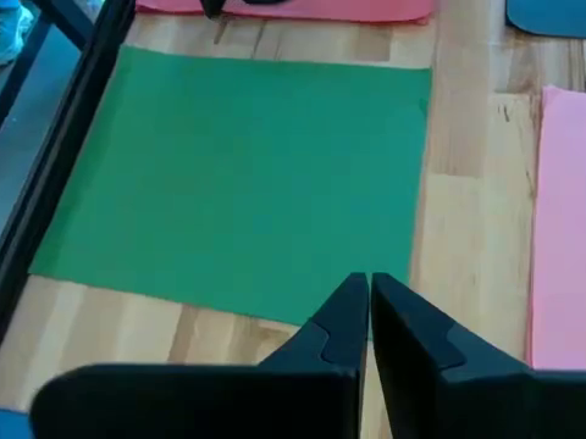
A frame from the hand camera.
What's the range from the camera to the surface at (187, 96)? Reply in plain English.
The distance between the lens and the surface at (187, 96) is 0.384m.
Assess if the surface at (75, 38) is at a larger distance from the camera than the surface at (165, 259).
yes
Find the depth of the surface at (199, 84). Reply in plain English.
The scene depth at the surface at (199, 84) is 0.387m.
